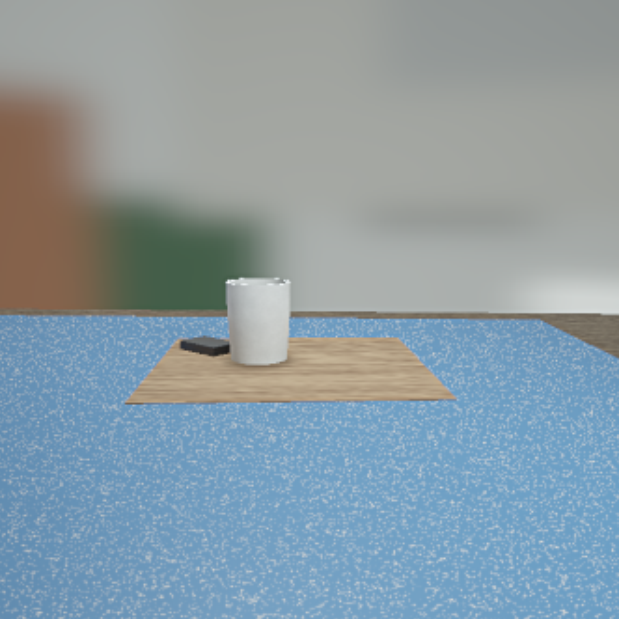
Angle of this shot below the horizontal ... 9 deg
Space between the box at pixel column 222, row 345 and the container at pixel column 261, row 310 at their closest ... 0.012 m
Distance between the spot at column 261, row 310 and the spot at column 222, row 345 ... 0.101 m
